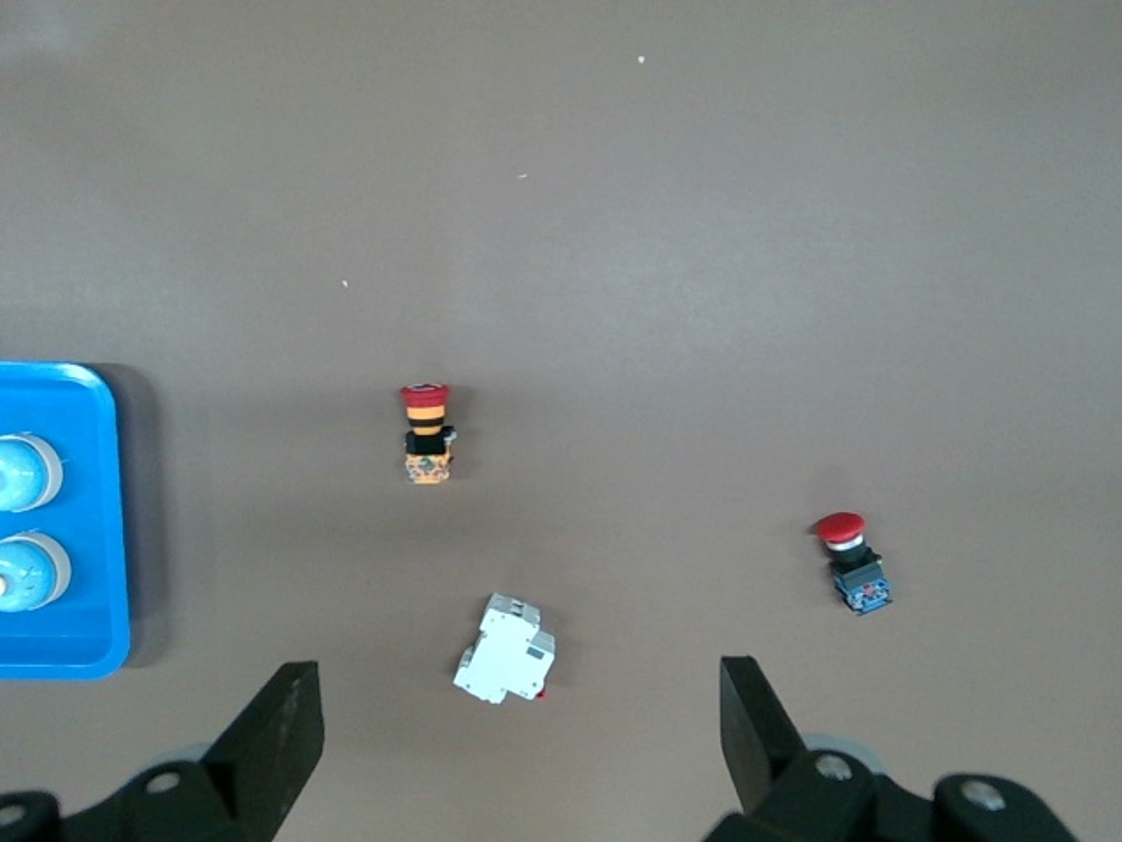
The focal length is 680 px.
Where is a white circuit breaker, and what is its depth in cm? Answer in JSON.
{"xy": [509, 658], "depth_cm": 55.5}
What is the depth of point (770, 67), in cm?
52.6
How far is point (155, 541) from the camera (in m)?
0.579
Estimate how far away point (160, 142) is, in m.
0.535
